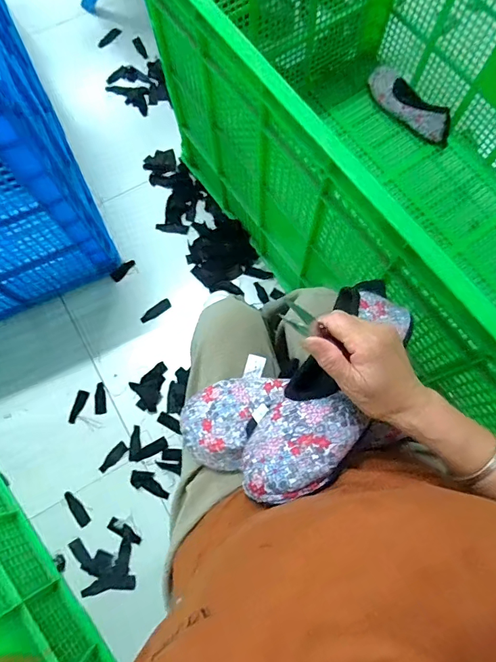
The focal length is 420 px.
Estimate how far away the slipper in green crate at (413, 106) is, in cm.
116.0
